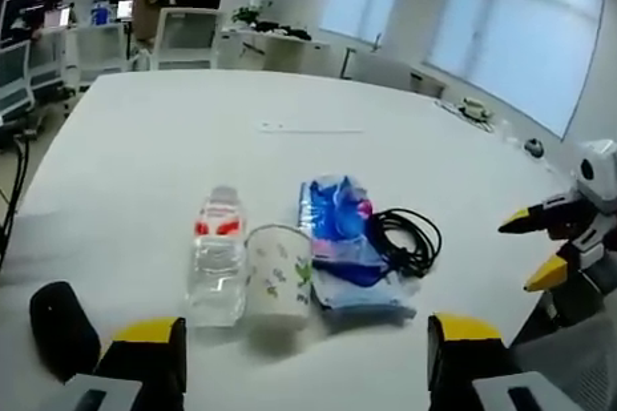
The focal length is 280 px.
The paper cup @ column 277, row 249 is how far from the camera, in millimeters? 234
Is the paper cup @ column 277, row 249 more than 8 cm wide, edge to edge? No.
